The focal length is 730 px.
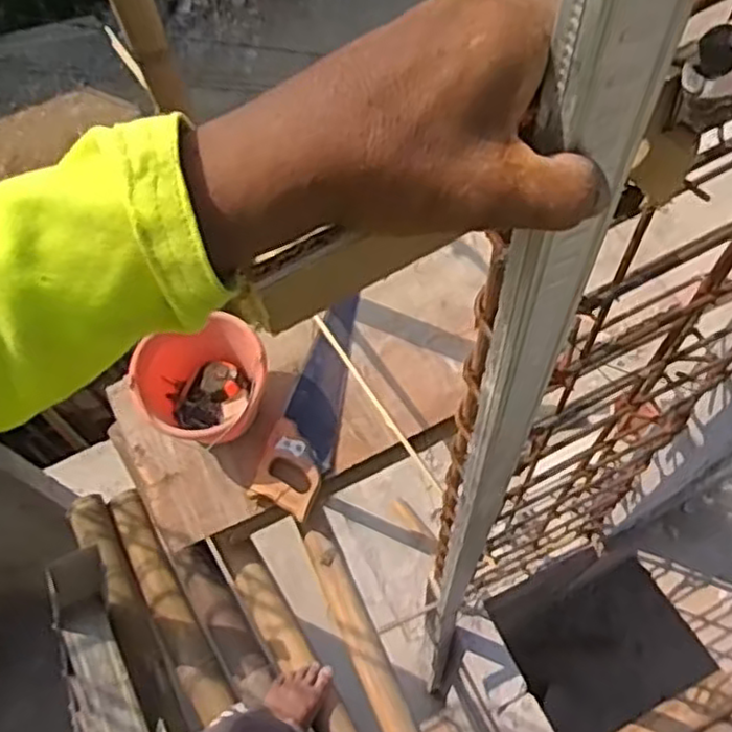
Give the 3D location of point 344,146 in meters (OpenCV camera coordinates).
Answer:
(-0.006, -0.065, 0.221)

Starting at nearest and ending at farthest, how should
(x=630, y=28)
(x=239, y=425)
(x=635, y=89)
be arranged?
(x=630, y=28) → (x=635, y=89) → (x=239, y=425)

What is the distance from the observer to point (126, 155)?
21.7cm

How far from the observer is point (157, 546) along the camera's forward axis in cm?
146.1

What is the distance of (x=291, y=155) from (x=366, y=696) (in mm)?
1270

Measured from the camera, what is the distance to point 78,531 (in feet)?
4.80

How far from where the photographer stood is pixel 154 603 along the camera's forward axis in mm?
1410

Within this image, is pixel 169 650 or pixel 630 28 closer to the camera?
pixel 630 28

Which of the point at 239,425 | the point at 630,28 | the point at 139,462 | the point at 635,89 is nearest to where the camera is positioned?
the point at 630,28

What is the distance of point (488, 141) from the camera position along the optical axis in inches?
8.95

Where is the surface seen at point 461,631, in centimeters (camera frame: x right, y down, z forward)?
(20.0, 55.4, 148.4)

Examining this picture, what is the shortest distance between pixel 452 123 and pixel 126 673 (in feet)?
4.42

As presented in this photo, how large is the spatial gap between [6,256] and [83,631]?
130.0 cm

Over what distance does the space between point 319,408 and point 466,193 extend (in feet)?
4.23

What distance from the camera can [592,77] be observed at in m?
0.21

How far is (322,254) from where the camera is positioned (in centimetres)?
25.9

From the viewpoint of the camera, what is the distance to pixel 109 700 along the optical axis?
1271 millimetres

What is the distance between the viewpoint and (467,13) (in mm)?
222

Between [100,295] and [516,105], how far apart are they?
14.1 centimetres

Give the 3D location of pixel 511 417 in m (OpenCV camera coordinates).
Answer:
(0.091, 0.032, 0.446)

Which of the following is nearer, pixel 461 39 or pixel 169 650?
pixel 461 39

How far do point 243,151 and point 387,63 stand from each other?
1.99 inches
